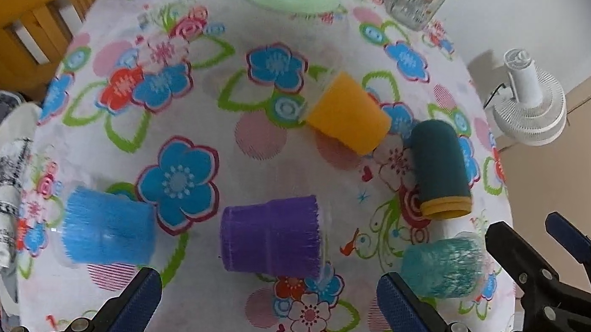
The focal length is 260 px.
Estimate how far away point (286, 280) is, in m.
0.23
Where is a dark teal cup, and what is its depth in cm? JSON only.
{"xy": [438, 167], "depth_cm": 23.0}
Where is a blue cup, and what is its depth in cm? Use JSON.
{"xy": [107, 227], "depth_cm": 16.8}
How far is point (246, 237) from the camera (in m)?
0.18
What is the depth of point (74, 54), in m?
0.26
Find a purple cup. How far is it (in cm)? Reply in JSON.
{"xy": [271, 233], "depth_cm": 17.9}
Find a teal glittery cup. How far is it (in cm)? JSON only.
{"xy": [445, 269], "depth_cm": 19.3}
